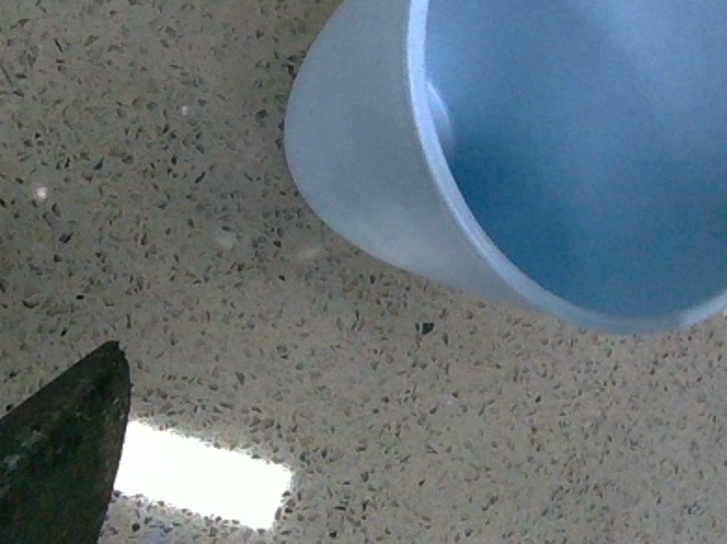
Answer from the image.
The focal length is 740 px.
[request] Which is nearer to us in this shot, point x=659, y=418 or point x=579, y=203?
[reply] point x=579, y=203
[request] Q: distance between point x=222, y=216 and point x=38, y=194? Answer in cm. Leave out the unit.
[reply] 4.3
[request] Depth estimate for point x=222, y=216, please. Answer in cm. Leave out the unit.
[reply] 18.8
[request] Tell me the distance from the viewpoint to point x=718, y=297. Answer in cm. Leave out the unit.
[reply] 11.5
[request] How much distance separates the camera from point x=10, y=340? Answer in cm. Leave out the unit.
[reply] 17.0
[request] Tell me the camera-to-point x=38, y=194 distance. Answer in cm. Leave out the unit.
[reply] 17.0
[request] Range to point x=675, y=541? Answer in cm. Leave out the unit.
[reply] 25.4
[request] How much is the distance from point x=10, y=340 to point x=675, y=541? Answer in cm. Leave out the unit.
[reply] 21.8
